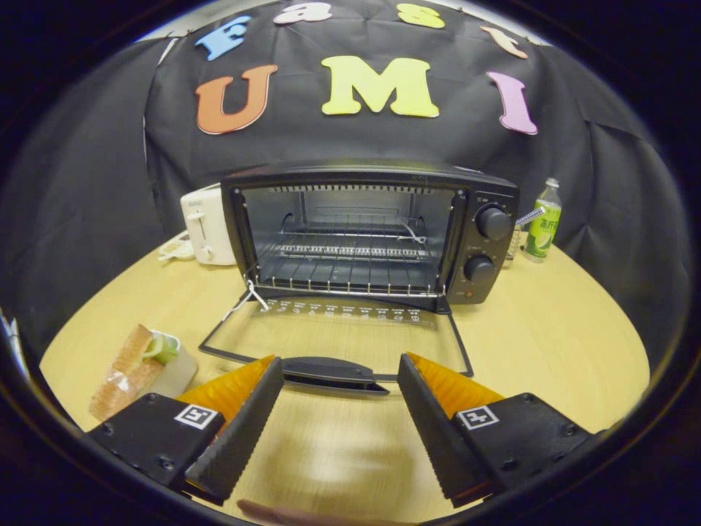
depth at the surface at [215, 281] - 36 centimetres
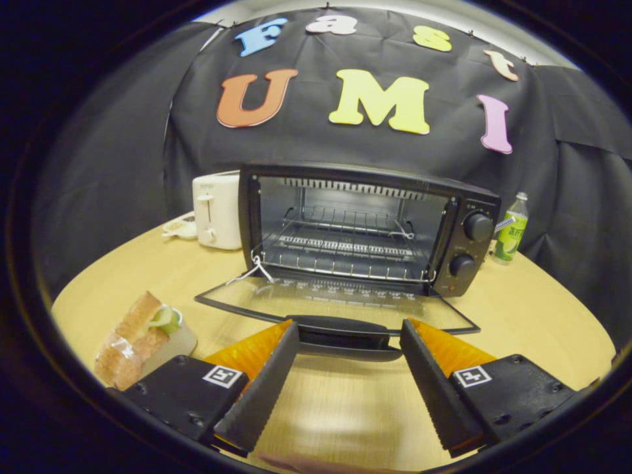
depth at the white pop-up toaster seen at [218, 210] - 36 centimetres
